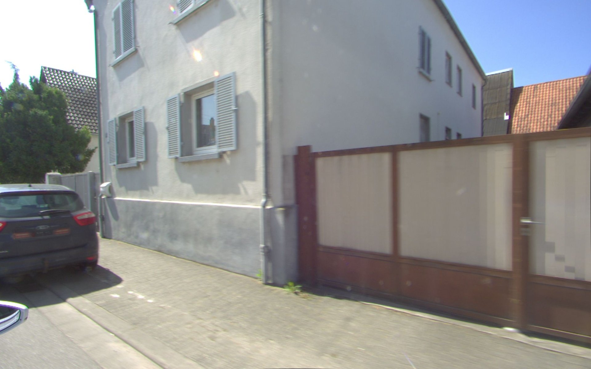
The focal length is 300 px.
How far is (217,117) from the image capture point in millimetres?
5915

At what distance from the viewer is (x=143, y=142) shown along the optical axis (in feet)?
22.7

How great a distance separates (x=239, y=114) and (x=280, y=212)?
1734mm

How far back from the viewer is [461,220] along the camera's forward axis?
3.19 meters

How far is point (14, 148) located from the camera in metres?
14.1

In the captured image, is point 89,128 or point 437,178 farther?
point 89,128

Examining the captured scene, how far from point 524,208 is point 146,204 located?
22.7ft

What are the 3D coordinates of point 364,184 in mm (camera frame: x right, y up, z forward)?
(871, 71, 3843)

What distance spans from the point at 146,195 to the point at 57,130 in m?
11.7

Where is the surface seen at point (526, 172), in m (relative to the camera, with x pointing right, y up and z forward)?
(2.15, 0.16, 2.81)

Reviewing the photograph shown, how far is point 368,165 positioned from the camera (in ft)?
12.5

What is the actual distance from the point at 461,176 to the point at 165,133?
223 inches

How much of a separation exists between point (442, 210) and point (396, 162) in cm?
72

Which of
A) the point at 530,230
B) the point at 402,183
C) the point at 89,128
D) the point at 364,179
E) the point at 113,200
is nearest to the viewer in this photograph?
the point at 530,230

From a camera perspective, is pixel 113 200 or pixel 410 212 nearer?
pixel 410 212

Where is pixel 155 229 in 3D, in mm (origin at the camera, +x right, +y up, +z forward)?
(-3125, -839, 6721)

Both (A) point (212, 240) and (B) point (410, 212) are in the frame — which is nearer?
(B) point (410, 212)

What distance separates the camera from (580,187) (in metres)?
2.62

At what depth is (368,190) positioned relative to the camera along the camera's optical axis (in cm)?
382

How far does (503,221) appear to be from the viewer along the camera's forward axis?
2.95 meters

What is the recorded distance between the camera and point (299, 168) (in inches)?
172

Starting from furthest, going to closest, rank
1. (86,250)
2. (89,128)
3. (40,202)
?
(89,128)
(40,202)
(86,250)

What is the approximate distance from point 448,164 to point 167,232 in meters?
5.44
